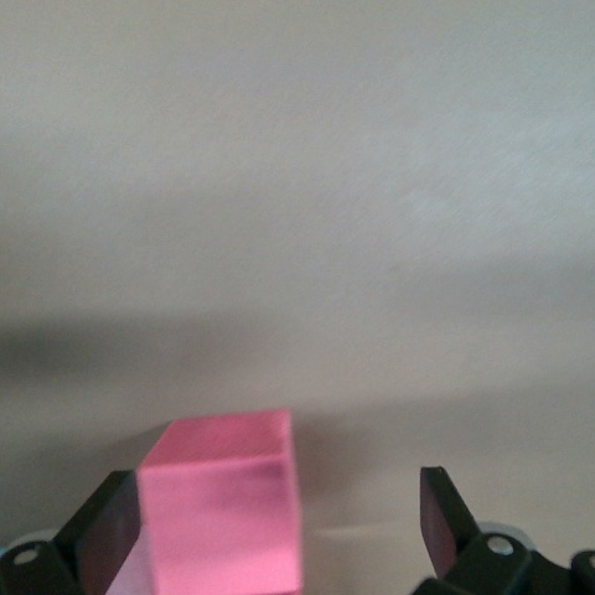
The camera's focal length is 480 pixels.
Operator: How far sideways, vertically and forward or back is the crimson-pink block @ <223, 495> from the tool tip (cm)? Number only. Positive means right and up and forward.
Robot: (-2.3, -1.8, +1.9)
